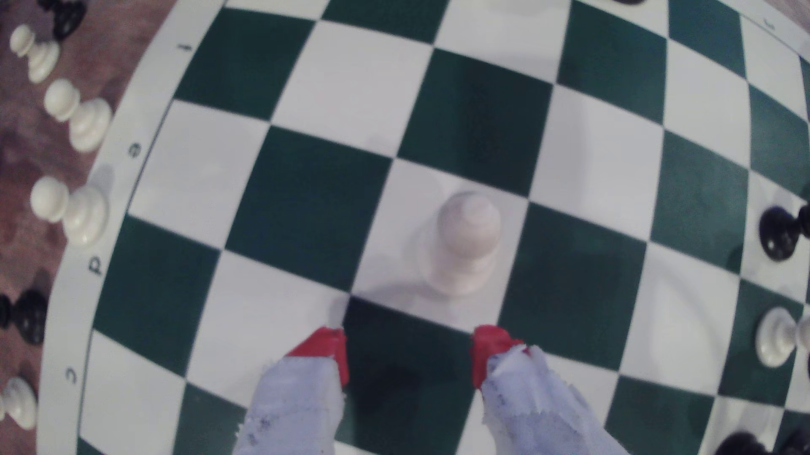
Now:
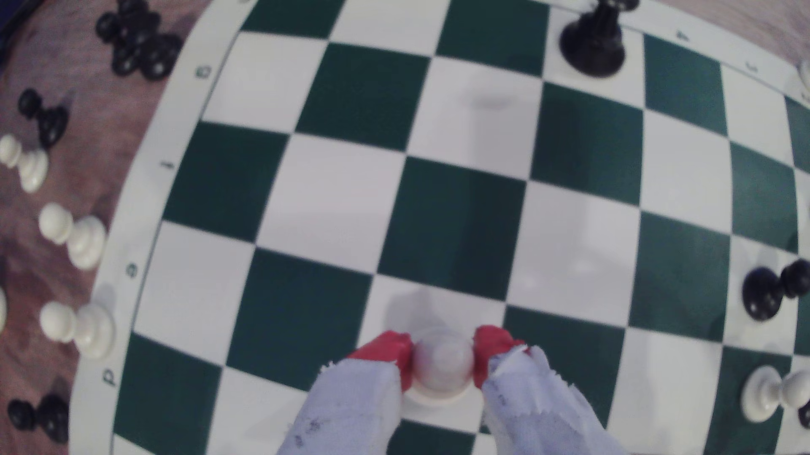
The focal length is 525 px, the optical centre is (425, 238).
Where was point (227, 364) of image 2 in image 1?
[225, 248]
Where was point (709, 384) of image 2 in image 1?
[726, 315]
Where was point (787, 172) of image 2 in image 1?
[801, 124]
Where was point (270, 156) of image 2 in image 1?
[293, 41]
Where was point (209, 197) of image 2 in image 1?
[225, 77]
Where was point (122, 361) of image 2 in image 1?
[111, 248]
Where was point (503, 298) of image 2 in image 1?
[526, 195]
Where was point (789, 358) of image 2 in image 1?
[801, 305]
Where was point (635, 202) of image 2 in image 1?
[659, 121]
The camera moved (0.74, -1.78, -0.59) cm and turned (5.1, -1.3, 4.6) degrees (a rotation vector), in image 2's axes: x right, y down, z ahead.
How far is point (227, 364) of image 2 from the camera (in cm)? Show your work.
Match in image 1: (225, 248)
Lens distortion: too large to triangulate
Depth by eye ≈ 13.5 cm
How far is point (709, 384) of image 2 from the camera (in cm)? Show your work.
Match in image 1: (726, 315)
Lens distortion: too large to triangulate
Depth by eye ≈ 13.0 cm
